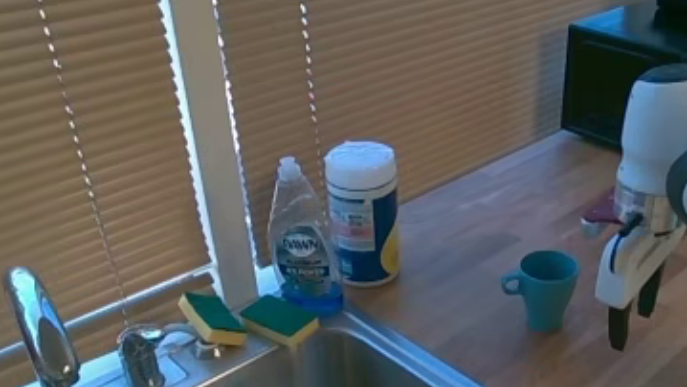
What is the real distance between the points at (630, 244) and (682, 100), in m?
0.164
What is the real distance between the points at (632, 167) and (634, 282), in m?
0.133
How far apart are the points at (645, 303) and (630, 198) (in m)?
0.208
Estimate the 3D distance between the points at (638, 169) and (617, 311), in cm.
18.1
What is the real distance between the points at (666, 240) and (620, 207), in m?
0.096
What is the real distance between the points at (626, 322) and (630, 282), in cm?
8.2
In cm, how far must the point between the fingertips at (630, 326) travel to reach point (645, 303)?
4.3
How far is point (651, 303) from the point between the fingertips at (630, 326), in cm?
4.5
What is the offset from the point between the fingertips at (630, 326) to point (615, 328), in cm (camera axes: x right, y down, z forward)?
-3.2, -0.4, -5.1
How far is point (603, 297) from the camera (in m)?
0.878
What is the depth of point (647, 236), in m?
0.875
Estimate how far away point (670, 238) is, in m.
0.952
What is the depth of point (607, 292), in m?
0.872
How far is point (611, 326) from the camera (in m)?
0.951
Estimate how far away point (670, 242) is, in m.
0.957
